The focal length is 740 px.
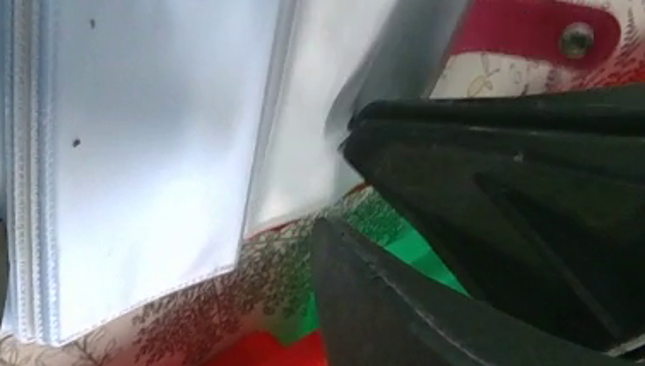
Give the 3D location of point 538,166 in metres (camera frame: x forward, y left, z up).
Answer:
(0.185, -0.049, 0.004)

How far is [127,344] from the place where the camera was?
0.208 metres

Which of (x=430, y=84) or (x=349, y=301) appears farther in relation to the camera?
(x=430, y=84)

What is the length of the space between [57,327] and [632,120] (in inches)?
5.69

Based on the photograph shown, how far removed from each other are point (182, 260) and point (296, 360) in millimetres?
59

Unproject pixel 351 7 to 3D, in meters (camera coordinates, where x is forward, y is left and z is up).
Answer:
(0.180, -0.006, 0.042)

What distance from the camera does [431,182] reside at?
0.199 metres

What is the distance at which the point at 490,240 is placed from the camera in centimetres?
20.2

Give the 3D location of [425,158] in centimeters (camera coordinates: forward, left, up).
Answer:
(19.5, -2.5, 0.7)

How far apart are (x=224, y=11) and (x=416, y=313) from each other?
0.239ft

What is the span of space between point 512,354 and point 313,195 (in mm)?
138

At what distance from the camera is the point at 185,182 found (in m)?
0.160

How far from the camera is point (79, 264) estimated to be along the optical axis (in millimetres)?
149

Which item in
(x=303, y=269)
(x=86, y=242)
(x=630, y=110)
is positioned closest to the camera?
(x=86, y=242)

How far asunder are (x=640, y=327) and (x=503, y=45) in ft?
0.308

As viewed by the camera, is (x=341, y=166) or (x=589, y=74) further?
(x=589, y=74)

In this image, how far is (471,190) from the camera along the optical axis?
0.643ft

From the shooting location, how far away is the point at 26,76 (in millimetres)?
117

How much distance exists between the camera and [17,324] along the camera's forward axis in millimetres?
151

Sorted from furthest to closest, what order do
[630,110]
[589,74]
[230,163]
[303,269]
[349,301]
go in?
[589,74]
[303,269]
[630,110]
[230,163]
[349,301]

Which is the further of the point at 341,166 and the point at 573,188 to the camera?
the point at 341,166

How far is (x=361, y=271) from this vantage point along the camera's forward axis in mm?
118

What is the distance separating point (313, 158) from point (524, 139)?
0.053 metres
